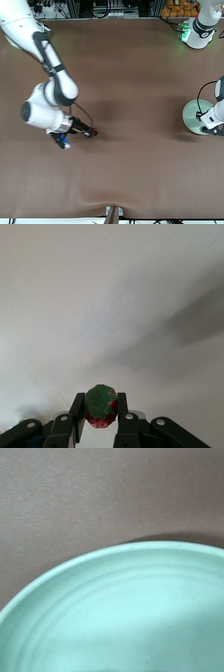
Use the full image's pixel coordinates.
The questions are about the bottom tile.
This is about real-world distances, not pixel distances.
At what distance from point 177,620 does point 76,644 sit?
54 mm

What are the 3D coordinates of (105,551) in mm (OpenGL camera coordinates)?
(-2, 3, -147)

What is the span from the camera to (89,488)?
171 millimetres

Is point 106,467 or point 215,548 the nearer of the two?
point 215,548

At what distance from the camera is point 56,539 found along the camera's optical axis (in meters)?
0.179

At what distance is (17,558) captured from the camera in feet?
0.605

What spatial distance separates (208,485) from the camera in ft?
0.525

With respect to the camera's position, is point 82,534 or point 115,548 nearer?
point 115,548

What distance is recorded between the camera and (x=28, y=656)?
0.609ft

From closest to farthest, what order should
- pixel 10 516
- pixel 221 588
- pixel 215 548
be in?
pixel 215 548, pixel 221 588, pixel 10 516

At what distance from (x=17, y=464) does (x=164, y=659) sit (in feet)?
0.392

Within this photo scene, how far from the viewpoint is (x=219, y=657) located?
0.171 meters

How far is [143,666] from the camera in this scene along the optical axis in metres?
0.180

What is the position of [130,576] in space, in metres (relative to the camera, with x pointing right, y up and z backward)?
(0.009, -0.008, -0.166)

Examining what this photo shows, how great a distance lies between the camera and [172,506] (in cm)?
16.5

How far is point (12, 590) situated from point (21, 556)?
1.9 cm

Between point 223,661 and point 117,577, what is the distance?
7.1 cm

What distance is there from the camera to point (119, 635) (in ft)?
0.586

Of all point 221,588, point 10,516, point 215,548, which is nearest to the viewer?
point 215,548

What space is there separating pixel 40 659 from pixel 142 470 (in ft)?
0.362

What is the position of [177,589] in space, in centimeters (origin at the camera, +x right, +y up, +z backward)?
(3.2, -1.5, -16.6)

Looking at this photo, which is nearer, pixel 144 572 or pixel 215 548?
pixel 215 548

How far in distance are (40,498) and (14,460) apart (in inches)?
0.79
